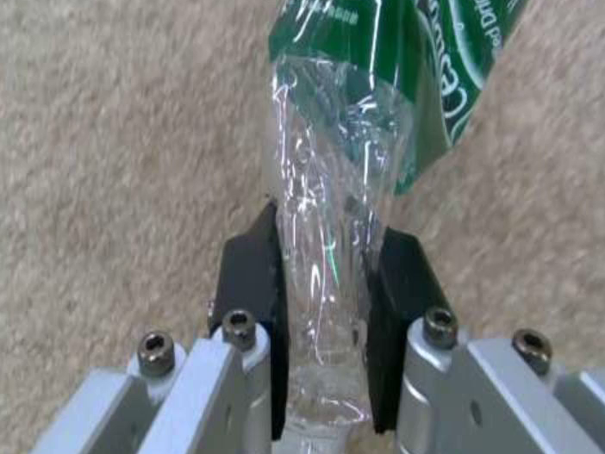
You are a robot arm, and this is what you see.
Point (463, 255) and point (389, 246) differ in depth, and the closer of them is point (389, 246).
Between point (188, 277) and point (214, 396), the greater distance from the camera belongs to point (188, 277).
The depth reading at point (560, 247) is 13.7 cm.
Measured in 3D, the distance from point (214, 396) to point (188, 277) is 6.7 cm.
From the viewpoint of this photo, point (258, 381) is 8.2 cm away.
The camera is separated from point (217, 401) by 6.6 cm.
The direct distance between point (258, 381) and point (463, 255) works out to 8.1 cm.
